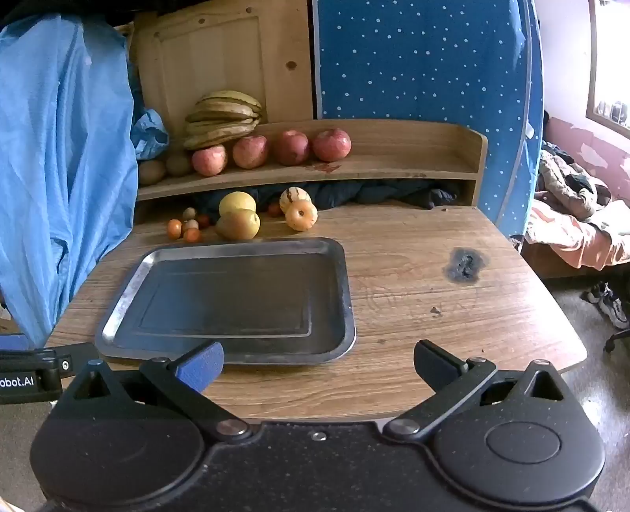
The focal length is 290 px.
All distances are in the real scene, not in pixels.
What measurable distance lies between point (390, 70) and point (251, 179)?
1.072 feet

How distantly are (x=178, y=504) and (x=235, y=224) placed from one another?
0.399m

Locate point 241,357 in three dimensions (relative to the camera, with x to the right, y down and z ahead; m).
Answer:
(-0.072, 0.080, 0.263)

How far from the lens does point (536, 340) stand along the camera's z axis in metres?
0.260

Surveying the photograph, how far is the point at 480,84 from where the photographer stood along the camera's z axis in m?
0.424

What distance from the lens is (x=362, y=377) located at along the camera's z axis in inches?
10.04

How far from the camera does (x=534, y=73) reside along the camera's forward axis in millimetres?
365

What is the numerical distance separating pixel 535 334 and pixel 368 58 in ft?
1.667

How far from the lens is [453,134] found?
0.507 meters

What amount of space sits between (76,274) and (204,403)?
46.1 cm

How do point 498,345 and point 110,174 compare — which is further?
point 110,174

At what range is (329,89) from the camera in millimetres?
473

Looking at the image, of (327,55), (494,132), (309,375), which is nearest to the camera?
(309,375)

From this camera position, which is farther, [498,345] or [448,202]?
[448,202]

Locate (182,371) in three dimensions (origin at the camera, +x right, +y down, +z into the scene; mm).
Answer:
(-46, 34, 89)

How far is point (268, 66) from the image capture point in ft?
1.439

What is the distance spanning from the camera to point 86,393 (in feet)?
0.199

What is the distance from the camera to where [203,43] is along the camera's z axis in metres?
0.399

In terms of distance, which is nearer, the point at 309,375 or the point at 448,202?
the point at 309,375

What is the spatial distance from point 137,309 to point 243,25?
509mm

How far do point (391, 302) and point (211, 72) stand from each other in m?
0.516

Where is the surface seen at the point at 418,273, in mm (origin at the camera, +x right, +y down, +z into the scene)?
(128, 2, 361)

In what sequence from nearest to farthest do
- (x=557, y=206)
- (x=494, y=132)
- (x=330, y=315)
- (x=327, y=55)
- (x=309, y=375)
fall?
(x=309, y=375) < (x=330, y=315) < (x=327, y=55) < (x=494, y=132) < (x=557, y=206)
